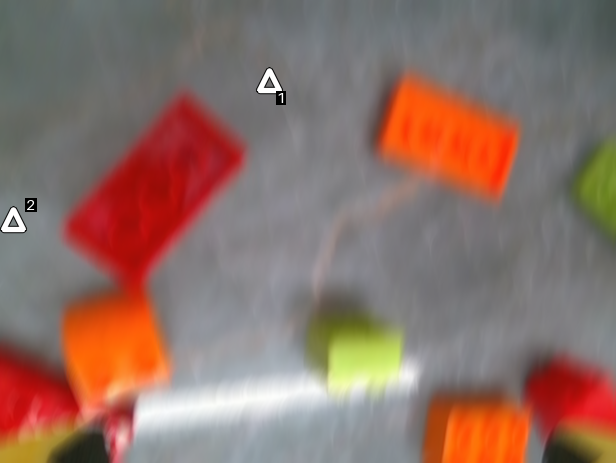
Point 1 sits 21.2 cm from the camera.
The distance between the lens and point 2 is 18.8 cm.
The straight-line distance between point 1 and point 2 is 11.2 cm.
